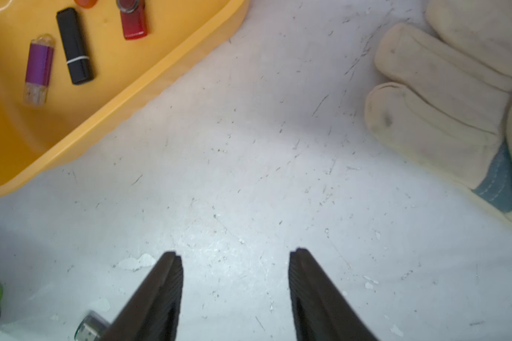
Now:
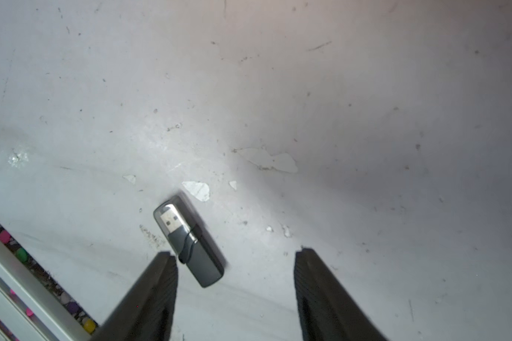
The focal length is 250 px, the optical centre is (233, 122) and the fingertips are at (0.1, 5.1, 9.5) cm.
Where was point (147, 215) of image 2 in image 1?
[72, 340]
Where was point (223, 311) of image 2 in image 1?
out of view
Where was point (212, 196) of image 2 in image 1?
[112, 304]
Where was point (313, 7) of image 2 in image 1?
[125, 159]
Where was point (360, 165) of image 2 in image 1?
[189, 241]
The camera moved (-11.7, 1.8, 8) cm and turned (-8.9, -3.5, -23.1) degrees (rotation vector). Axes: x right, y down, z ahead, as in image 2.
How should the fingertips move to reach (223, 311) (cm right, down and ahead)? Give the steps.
Match in image 1: out of view, so can't triangulate
Estimated depth ≈ 15.8 cm
Right of the camera ≈ -0.6 cm
Down from the camera ≈ 11.2 cm
From the fingertips = (right, down, depth) - fingertips = (-0.6, 11.2, 15.8) - (0.1, 5.1, 9.5) = (-0.7, 6.1, 6.3) cm
Would the fingertips close on that exact spot? no
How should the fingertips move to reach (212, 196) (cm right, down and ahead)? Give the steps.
Match in image 1: (112, 304)
Lens distortion: small
Without the rotation = (112, 304) rotated by (8.9, 3.5, 23.1) degrees = (91, 196)
Disparity in x = 91 - 212 = -121 px
Pixels from centre = 91 - 233 = -142 px
Depth = (focal length * move right - pixels from centre * move ahead) / disparity = (250 * (-11.7) - (-142) * 8) / (-121) = (-2925 - (-1136)) / (-121) = -1789 / (-121) = 14.8 cm
Right of the camera ≈ -1.2 cm
Down from the camera ≈ 4.1 cm
From the fingertips = (right, down, depth) - fingertips = (-1.2, 4.1, 14.8) - (0.1, 5.1, 9.5) = (-1.3, -1.0, 5.3) cm
Would the fingertips close on that exact spot? no
